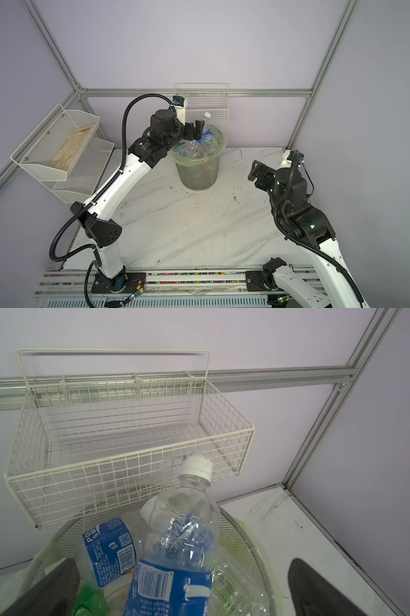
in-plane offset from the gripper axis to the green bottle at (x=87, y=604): left by 0.115 m, down by 0.174 m
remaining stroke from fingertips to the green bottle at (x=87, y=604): 0.086 m
